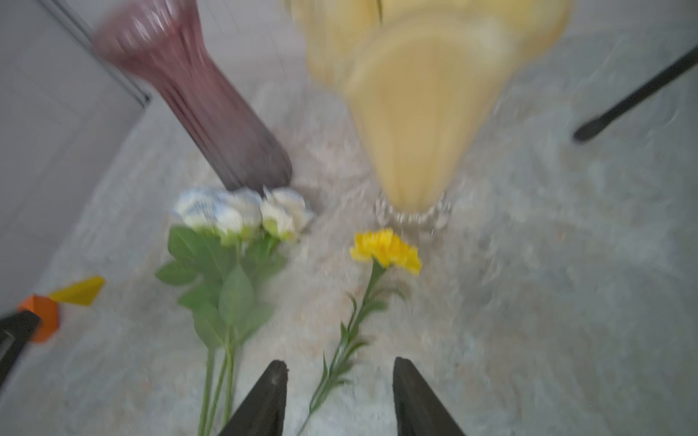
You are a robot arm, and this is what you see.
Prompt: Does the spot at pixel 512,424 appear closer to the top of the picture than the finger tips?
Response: Nope

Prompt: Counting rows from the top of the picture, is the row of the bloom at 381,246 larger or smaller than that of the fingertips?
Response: Smaller

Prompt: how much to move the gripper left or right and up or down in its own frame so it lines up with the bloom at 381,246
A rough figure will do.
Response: 4 cm to the right, 6 cm down

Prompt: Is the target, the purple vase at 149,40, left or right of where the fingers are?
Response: Left

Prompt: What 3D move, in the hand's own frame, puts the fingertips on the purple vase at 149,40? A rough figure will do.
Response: 17 cm to the left, 13 cm up, 20 cm forward

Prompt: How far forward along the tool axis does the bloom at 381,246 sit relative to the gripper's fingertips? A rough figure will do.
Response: Approximately 18 cm

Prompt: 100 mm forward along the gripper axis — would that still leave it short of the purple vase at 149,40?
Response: Yep

